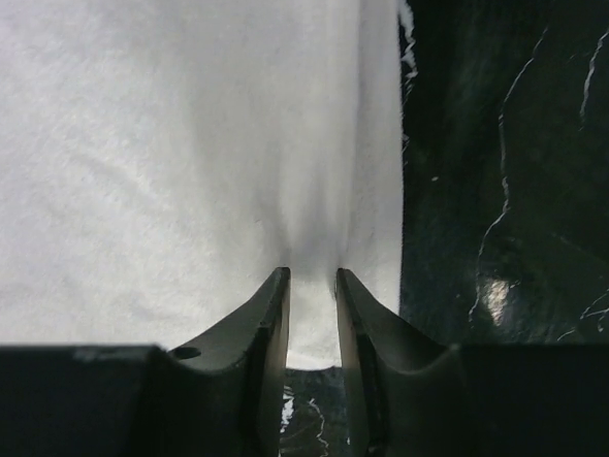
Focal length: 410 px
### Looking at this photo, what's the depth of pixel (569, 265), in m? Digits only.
0.15

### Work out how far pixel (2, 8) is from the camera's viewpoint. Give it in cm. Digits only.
12

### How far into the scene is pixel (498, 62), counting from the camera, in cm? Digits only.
11

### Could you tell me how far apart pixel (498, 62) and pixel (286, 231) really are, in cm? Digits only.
9

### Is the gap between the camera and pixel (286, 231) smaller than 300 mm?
yep

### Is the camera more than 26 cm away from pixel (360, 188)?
nope

